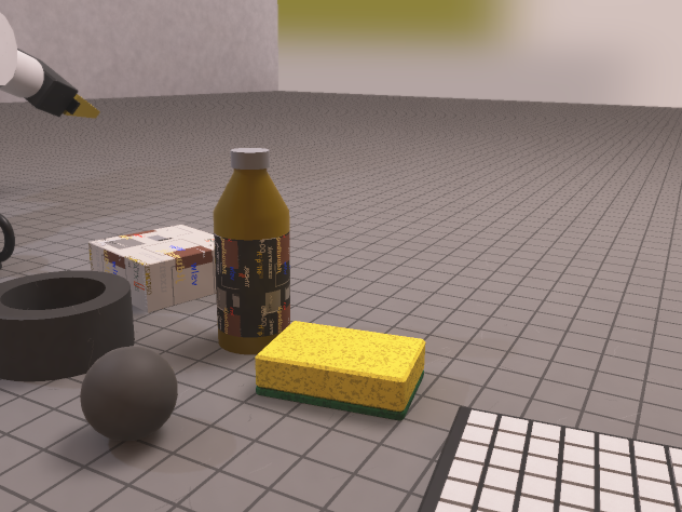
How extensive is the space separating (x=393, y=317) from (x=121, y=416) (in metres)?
0.289

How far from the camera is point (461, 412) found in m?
0.411

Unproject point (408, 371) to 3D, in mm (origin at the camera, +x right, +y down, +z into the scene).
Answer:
(45, 77, 430)

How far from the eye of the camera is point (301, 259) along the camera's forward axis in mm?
773

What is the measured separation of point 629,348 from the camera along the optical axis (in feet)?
1.770

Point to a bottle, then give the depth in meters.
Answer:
[251, 256], 0.497 meters

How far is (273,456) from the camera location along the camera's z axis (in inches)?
15.24

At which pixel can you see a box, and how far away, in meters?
[160, 265], 0.601 meters

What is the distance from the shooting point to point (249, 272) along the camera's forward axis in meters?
0.501

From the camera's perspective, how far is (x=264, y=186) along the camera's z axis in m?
0.499

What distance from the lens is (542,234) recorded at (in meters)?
0.903

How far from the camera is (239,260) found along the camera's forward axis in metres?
0.498

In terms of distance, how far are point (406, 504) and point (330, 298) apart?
317 millimetres

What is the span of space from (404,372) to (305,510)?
0.119 m

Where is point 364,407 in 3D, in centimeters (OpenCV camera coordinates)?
(1.6, 10.1, 43.2)

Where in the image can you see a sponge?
(342,369)

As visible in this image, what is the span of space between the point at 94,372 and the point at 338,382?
15.2 centimetres
